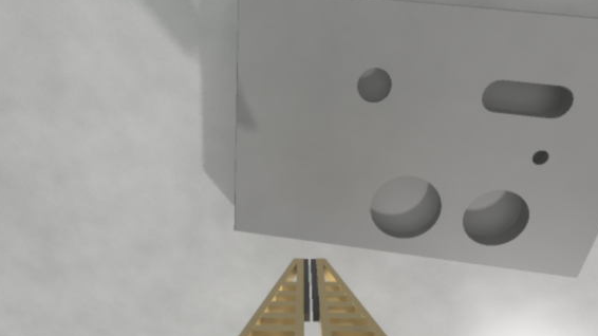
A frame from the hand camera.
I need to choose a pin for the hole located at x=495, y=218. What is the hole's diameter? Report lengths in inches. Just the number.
1
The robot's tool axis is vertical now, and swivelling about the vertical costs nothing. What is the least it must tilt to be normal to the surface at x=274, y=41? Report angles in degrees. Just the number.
0
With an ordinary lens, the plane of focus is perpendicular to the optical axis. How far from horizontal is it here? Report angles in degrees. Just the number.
21
